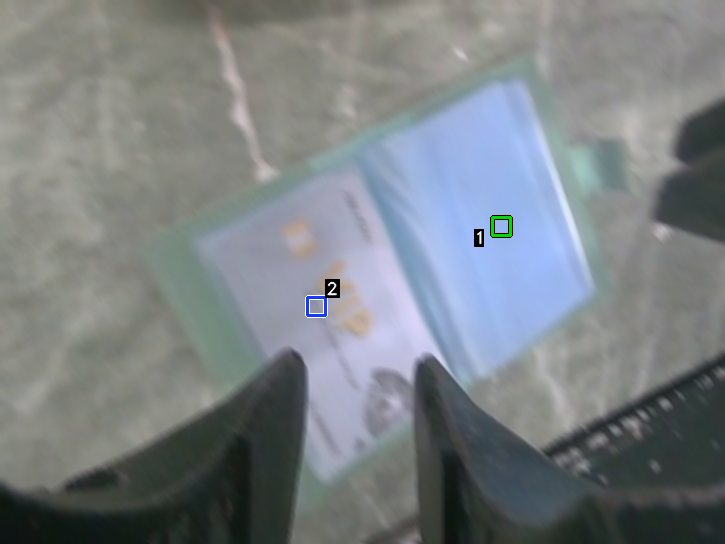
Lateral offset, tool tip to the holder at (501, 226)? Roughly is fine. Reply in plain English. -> Estimate: 0.05 m to the right.
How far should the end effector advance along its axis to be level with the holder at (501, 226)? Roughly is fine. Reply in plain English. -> About 0.08 m.
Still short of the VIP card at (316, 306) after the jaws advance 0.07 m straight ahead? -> no
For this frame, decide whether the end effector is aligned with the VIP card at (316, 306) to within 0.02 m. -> no
